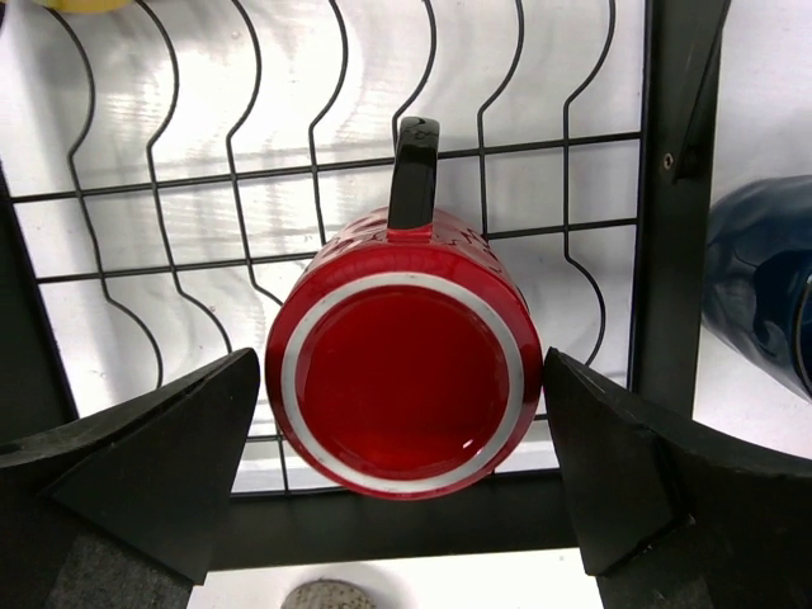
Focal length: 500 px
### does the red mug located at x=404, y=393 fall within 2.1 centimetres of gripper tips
yes

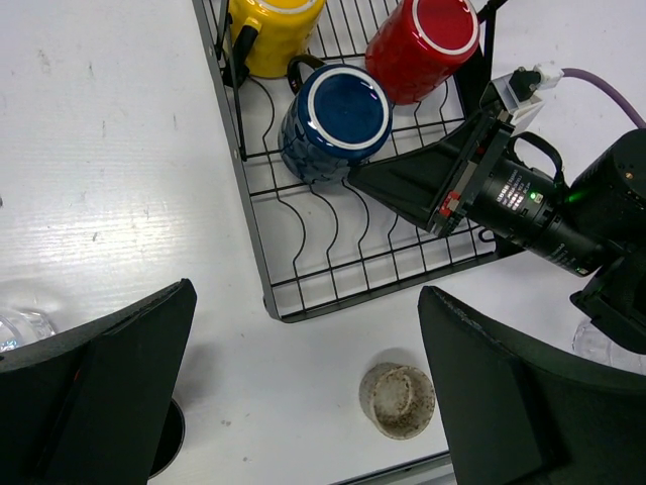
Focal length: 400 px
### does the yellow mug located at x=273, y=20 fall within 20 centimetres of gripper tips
no

